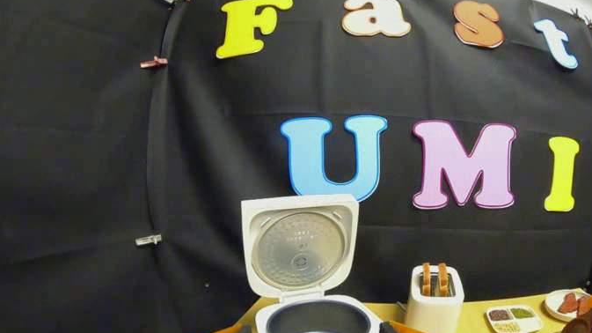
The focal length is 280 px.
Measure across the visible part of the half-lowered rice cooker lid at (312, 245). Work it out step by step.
Physical size ≈ 23.8 cm
Endpoints: (244, 249), (354, 244)
Size in pixels = √((354 - 244)² + (249 - 244)²) = 110 px
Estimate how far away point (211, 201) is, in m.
0.93
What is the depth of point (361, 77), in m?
0.79
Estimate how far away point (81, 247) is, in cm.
61.9
